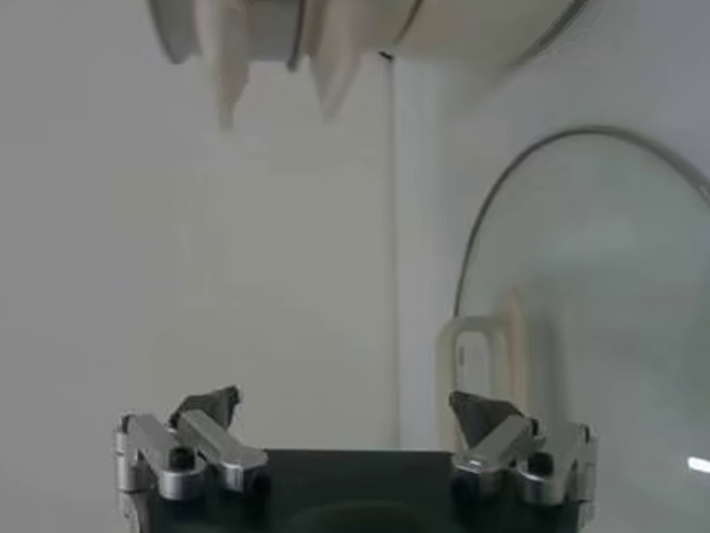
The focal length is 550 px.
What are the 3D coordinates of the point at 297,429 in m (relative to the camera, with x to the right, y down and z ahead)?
(-0.065, 0.180, 0.599)

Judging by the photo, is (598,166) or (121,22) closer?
(598,166)

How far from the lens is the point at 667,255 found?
23.6 centimetres

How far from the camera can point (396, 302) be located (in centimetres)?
61.4

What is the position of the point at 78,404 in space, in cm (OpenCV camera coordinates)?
(-29.8, 14.9, 56.8)

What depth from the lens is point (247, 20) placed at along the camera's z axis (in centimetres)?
25.1

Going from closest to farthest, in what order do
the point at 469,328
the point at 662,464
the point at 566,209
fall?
the point at 662,464, the point at 566,209, the point at 469,328

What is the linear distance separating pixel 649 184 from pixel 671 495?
13.4 centimetres

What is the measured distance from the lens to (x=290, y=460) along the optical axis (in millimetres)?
171

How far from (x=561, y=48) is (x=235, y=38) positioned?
0.582 ft

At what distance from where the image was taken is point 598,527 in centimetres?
28.5

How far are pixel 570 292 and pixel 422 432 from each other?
0.936 ft

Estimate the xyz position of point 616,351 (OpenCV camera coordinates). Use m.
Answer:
(0.125, 0.041, 0.267)

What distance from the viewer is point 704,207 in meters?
0.219

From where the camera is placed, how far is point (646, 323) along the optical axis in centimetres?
25.0

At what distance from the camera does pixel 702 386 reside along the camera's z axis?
0.222 m

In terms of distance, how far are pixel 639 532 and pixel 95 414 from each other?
0.518 metres

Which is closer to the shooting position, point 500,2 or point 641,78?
point 641,78

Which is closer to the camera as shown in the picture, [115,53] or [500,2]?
[500,2]

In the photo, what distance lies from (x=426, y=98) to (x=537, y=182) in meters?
0.213

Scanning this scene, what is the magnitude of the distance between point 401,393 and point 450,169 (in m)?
0.267

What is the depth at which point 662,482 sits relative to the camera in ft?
0.798

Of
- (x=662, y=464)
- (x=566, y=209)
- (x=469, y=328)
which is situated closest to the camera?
(x=662, y=464)
